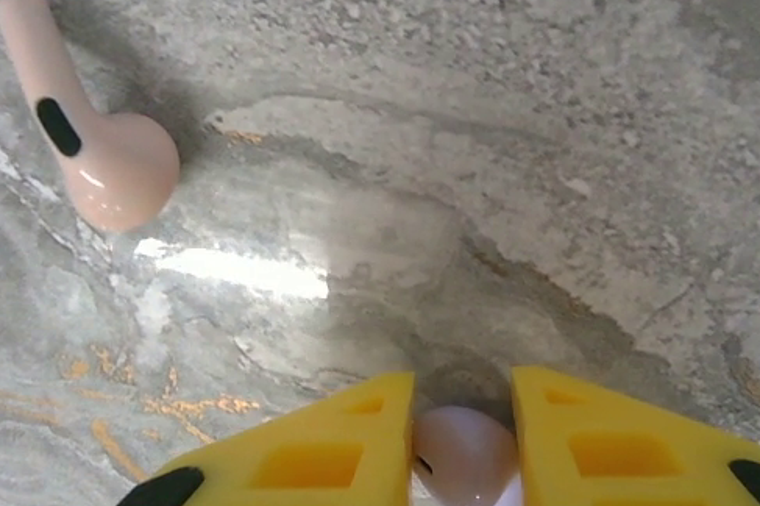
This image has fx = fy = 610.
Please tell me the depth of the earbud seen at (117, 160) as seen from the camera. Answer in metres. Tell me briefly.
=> Around 0.075 m.
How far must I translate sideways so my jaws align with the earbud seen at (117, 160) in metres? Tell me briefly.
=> 0.043 m to the left, approximately.
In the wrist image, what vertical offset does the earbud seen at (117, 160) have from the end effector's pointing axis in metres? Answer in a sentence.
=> Jog 0.041 m up.
